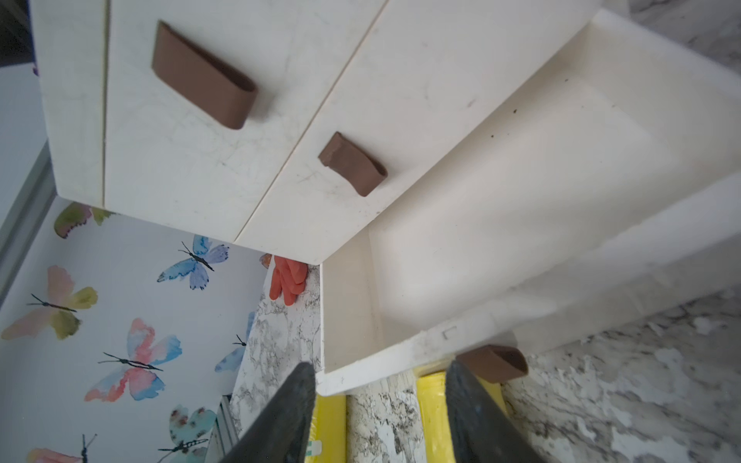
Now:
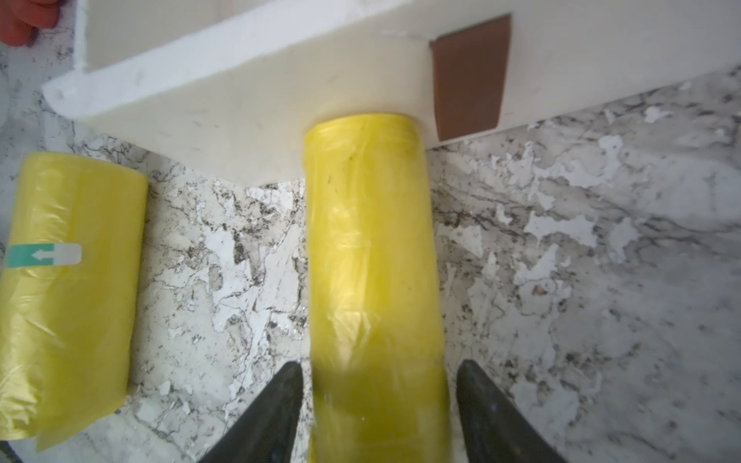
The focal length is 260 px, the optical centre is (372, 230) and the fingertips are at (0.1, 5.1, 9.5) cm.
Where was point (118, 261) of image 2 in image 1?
[336, 448]
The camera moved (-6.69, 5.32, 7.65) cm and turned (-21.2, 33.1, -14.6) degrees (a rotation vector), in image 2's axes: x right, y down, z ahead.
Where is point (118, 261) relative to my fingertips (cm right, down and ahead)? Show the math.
Same point in image 1: (336, 448)
Lens distortion: small, but non-square pixels can throw off triangulation
Depth ≈ 14.5 cm
Right of the camera = (x - centre x) · depth / focal length = (118 - 372) · 14.5 / 260 = -14.2 cm
Down from the camera = (y - centre y) · depth / focal length = (261 - 230) · 14.5 / 260 = 1.7 cm
From the fingertips = (right, down, depth) - fingertips = (-14.2, 1.7, 14.5) - (0.1, 5.1, 9.5) = (-14.3, -3.4, 5.0) cm
Between the fingers? no
